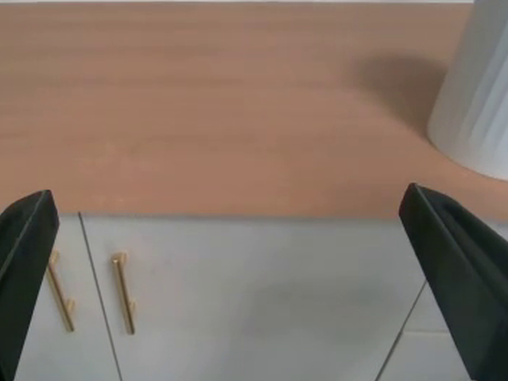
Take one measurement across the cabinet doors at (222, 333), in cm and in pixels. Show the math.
Physical size ≈ 39.3 cm
Edge pixels: (112, 332), (396, 336)
Size in the image = √((396 − 112)² + (336 − 332)²) = 284 px
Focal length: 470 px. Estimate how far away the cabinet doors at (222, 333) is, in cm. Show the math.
Distance = focal length × physical size / size in the image = 470 × 39.3 / 284 = 65.0 cm
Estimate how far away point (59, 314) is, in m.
0.611
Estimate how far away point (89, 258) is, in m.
0.525
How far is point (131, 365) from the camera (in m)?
0.718
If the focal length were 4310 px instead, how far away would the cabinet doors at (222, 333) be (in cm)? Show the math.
Distance = focal length × physical size / size in the image = 4310 × 39.3 / 284 = 596.4 cm
